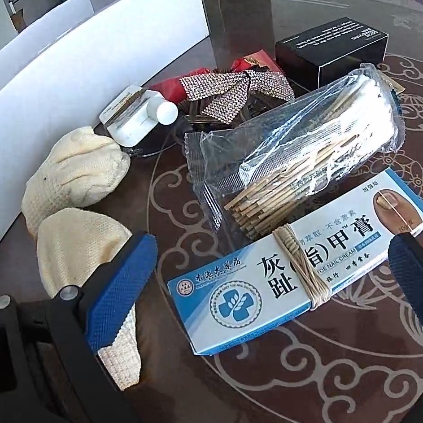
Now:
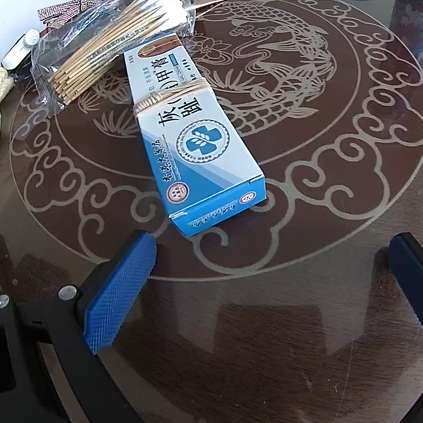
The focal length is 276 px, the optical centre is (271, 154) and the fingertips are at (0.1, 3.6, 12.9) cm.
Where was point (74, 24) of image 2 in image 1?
[267, 133]
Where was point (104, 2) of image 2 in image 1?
[298, 97]
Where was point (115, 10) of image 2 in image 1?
[318, 115]
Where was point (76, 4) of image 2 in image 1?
[243, 83]
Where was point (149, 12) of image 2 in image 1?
[362, 126]
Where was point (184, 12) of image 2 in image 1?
[391, 123]
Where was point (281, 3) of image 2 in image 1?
out of view
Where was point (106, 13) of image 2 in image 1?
[308, 119]
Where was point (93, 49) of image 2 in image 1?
[295, 173]
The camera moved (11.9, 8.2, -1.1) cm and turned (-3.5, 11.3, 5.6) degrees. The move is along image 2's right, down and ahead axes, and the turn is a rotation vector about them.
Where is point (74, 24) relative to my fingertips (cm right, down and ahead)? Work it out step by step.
Same point in image 1: (267, 133)
Lens distortion: too large to triangulate
Depth ≈ 15.8 cm
Right of the camera ≈ -15.4 cm
Down from the camera ≈ -10.2 cm
Offset = (right, down, depth) - fingertips = (-15.4, -10.2, 15.8) - (0.1, 3.6, 12.9) = (-15.5, -13.8, 2.9) cm
Would the fingertips close on that exact spot? no
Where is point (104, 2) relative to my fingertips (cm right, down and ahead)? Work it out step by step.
Same point in image 1: (298, 97)
Lens distortion: too large to triangulate
Depth ≈ 16.8 cm
Right of the camera ≈ -13.5 cm
Down from the camera ≈ -12.3 cm
Offset = (right, down, depth) - fingertips = (-13.5, -12.3, 16.8) - (0.1, 3.6, 12.9) = (-13.6, -15.9, 3.9) cm
Would the fingertips close on that exact spot? no
